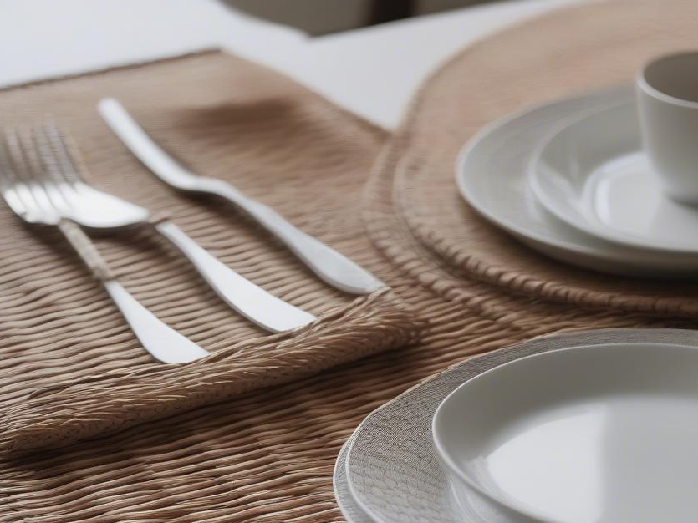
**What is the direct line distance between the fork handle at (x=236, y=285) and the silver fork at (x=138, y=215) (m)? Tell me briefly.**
Close to 0.102 m.

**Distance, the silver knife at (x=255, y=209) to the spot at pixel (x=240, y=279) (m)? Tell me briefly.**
Around 0.071 m, point to point.

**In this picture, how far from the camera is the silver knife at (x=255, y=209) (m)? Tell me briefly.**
Depth: 0.923 m.

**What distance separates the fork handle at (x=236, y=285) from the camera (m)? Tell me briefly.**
Roughly 0.861 m.

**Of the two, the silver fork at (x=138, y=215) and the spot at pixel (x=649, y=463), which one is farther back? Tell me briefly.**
The silver fork at (x=138, y=215) is farther.

